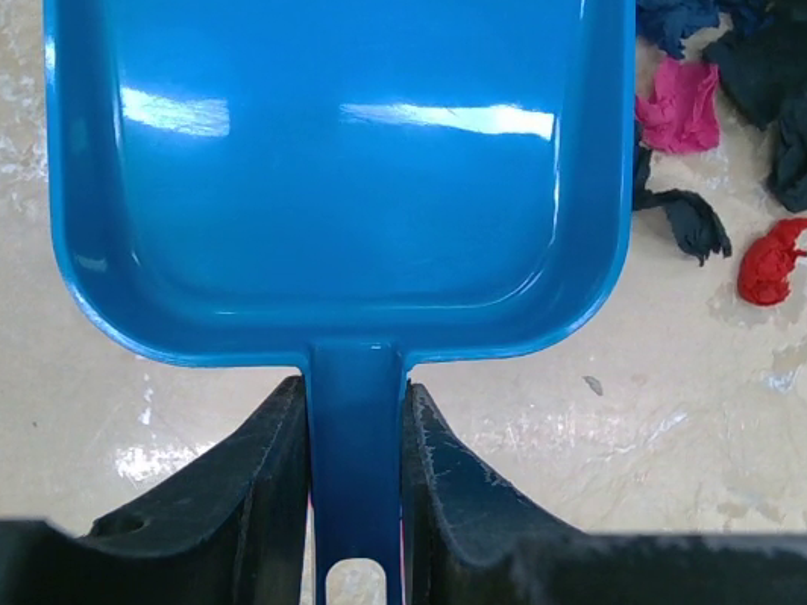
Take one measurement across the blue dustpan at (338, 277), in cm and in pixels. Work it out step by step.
Real span: about 10.9 cm
Edge pixels: (64, 277), (615, 277)
Span in the image = 615 - 64 = 551 px
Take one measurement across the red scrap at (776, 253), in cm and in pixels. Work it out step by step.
Real span: about 5.3 cm
Edge pixels: (753, 304), (793, 218)
Span in the image = sqrt((793 - 753)^2 + (304 - 218)^2) = 95 px
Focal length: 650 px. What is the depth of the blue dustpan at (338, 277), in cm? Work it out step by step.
Depth = focal length * real span / span in the image = 650 * 10.9 / 551 = 12.9 cm
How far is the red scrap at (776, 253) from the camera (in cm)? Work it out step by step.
Depth = focal length * real span / span in the image = 650 * 5.3 / 95 = 36.3 cm
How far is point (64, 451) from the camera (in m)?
0.324
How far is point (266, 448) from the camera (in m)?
0.099
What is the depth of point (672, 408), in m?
0.362
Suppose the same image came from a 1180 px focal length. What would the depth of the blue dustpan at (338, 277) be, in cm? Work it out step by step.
Depth = focal length * real span / span in the image = 1180 * 10.9 / 551 = 23.3 cm
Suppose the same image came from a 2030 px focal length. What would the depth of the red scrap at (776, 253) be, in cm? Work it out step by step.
Depth = focal length * real span / span in the image = 2030 * 5.3 / 95 = 113.3 cm
